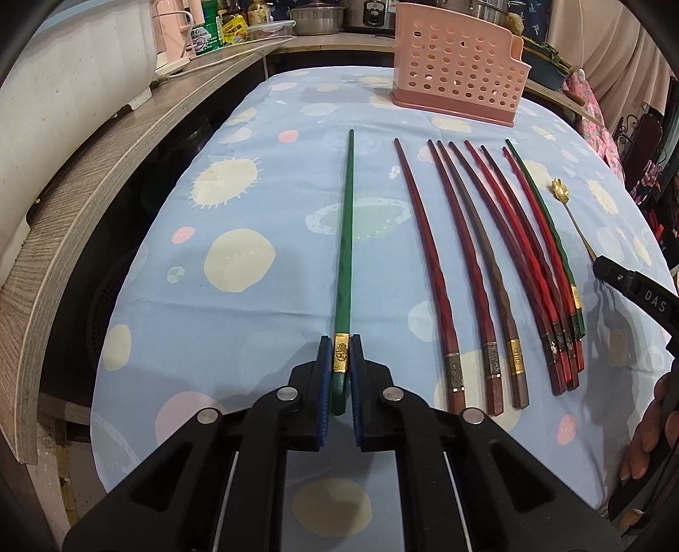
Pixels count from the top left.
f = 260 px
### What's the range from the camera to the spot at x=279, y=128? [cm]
24.5 centimetres.

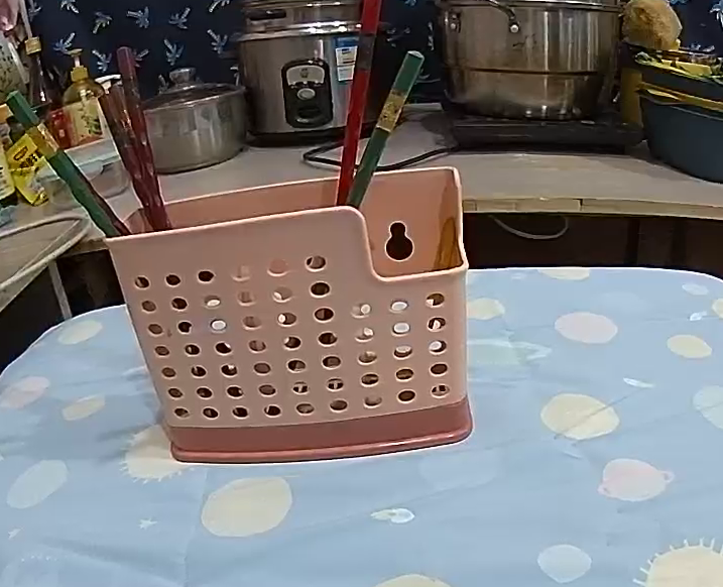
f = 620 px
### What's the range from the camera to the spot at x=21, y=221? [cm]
85.3 centimetres.

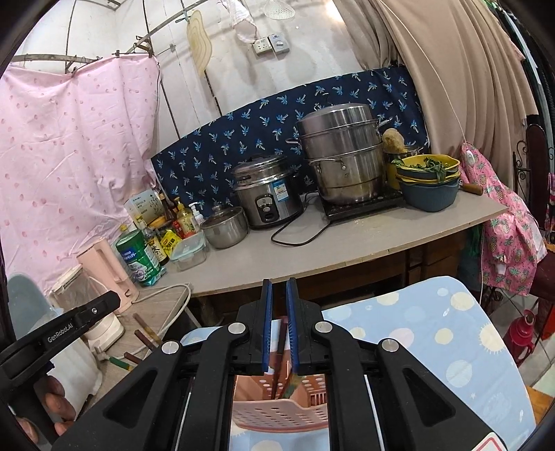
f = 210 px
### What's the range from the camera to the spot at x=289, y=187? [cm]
81.1 centimetres.

